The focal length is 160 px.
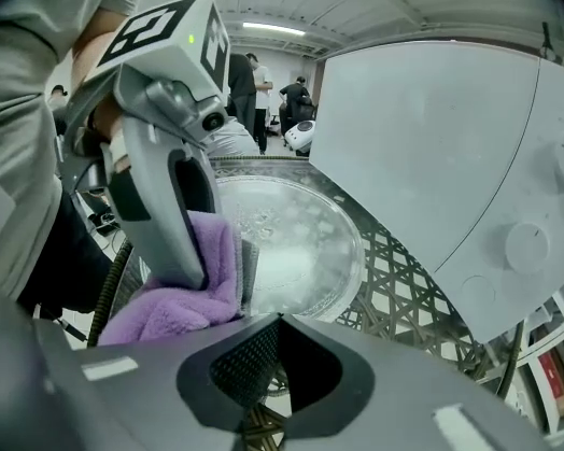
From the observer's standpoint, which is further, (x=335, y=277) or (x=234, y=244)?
(x=335, y=277)

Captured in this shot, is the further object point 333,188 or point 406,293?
point 333,188

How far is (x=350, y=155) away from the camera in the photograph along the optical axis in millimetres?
252

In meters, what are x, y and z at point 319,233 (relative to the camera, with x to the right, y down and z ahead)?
(0.050, 0.010, 0.215)

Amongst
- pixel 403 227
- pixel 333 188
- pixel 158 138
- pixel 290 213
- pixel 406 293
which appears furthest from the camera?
pixel 333 188

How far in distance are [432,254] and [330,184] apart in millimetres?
259

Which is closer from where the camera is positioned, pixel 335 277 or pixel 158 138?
pixel 158 138

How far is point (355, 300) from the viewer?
0.476 ft

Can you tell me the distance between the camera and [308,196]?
0.263m

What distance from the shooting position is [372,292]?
15.4 cm

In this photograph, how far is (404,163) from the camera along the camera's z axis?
0.163 metres

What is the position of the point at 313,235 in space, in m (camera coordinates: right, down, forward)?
(0.042, 0.013, 0.211)

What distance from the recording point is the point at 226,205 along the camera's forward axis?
231 millimetres

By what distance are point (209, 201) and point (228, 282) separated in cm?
7.5

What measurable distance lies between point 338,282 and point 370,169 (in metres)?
0.170

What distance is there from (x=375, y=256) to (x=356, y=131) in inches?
7.64

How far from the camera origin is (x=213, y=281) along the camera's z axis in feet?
0.345

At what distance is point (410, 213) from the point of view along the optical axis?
0.535 ft

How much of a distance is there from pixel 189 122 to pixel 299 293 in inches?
7.02

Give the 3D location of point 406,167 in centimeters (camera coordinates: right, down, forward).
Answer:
(14.8, -7.2, 16.1)

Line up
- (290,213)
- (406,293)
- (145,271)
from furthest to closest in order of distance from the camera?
(290,213), (406,293), (145,271)

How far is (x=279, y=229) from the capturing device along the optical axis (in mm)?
209

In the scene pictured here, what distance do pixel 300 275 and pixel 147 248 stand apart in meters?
0.135
